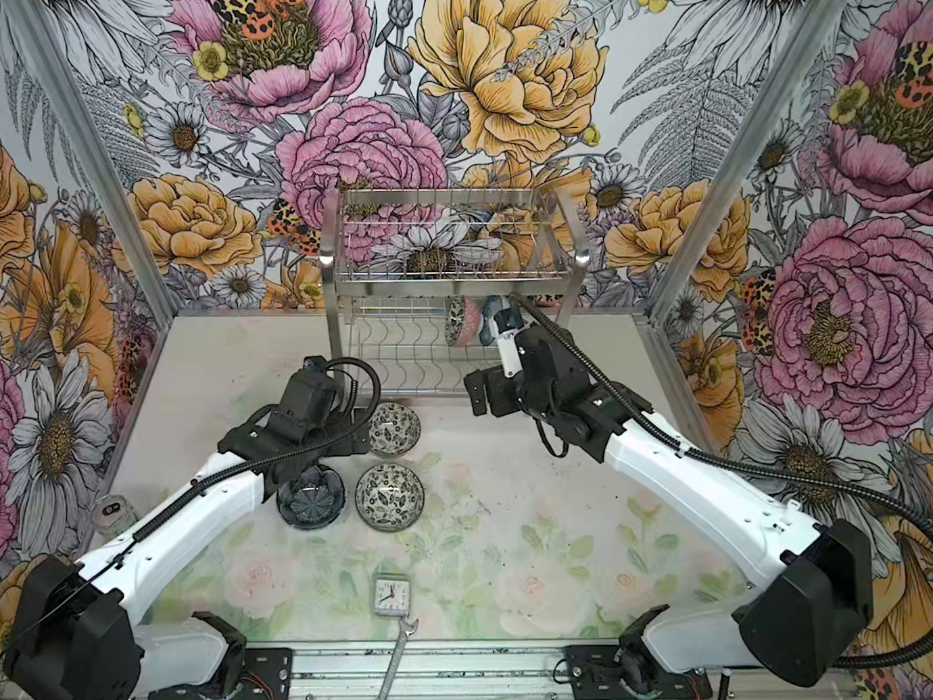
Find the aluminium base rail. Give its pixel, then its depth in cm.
(320, 698), 74.3 cm
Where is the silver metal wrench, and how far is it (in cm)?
(405, 631), 79.0 cm
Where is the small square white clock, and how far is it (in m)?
(393, 590), 0.814 m
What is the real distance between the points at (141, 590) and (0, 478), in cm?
46.2
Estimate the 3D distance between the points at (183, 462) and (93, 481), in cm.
16.8
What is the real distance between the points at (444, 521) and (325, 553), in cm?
21.3
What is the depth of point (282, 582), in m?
0.838
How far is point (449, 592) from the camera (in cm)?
83.2
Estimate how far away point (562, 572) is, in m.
0.855
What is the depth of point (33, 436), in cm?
79.8
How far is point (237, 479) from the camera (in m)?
0.527
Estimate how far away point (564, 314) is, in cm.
83.6
